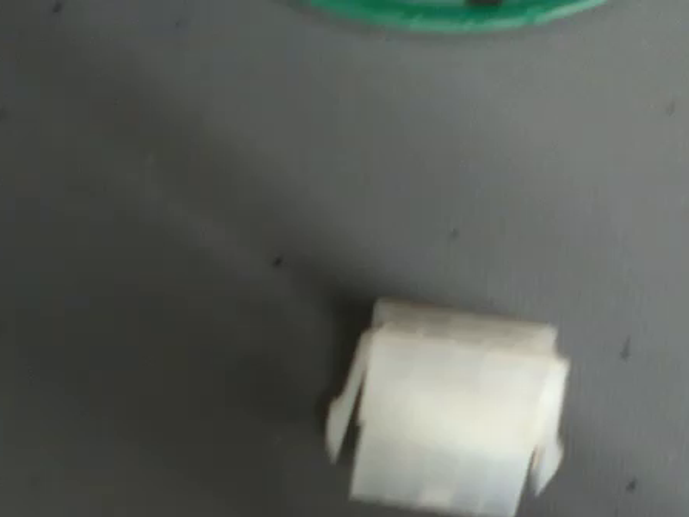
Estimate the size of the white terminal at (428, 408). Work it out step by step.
Real span ≈ 3.0 cm
Edge pixels: (335, 394), (558, 429)
Span in the image = √((558 - 335)² + (429 - 394)²) = 226 px
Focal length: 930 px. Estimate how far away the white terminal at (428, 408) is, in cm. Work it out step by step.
Depth = focal length × real span / span in the image = 930 × 3.0 / 226 = 12.3 cm
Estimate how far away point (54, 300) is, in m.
0.12
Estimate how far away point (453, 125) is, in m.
0.12
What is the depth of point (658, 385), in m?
0.13
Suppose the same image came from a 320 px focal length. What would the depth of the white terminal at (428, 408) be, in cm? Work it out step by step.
Depth = focal length × real span / span in the image = 320 × 3.0 / 226 = 4.2 cm
